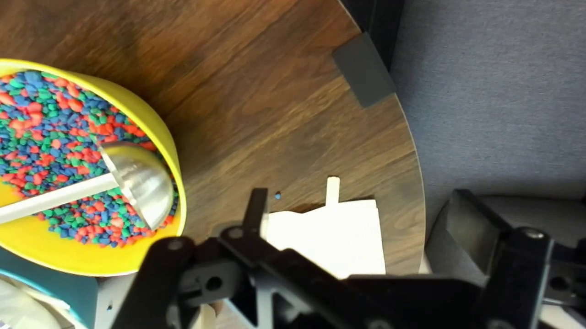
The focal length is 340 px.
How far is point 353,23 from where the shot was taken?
0.753ft

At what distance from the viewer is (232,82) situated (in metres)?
0.256

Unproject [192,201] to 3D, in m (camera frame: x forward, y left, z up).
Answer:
(0.320, 0.099, -0.034)

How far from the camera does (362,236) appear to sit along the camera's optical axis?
0.324 m

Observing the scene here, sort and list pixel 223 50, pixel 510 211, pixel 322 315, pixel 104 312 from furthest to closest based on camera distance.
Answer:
1. pixel 510 211
2. pixel 104 312
3. pixel 223 50
4. pixel 322 315

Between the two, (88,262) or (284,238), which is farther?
(284,238)

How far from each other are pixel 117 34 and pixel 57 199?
12.9 cm

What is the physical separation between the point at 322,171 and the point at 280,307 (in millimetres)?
198

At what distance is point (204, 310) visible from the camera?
38.5 centimetres

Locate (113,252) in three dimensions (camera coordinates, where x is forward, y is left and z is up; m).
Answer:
(0.286, 0.155, -0.074)

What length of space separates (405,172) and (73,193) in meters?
0.262

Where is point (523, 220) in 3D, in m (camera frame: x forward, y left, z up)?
(1.003, -0.681, -0.164)

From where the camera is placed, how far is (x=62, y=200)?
250 mm

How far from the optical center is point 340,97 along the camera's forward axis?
0.257m

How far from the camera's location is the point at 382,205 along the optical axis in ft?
1.014

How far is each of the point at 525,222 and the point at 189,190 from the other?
1.047 meters

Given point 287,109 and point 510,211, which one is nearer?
point 287,109

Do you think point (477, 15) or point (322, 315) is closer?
point (322, 315)

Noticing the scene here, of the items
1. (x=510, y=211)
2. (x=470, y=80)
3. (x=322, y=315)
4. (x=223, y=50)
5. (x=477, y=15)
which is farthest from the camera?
(x=510, y=211)

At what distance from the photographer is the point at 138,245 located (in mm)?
284

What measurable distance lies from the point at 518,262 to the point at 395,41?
98.6 cm

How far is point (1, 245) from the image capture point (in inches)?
10.34

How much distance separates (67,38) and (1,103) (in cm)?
6.4
